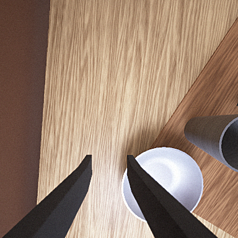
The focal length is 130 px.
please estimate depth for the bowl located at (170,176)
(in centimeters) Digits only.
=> 28.3
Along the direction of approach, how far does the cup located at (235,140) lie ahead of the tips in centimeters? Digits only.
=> 10.7
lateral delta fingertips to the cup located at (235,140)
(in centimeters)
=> right: 21.5
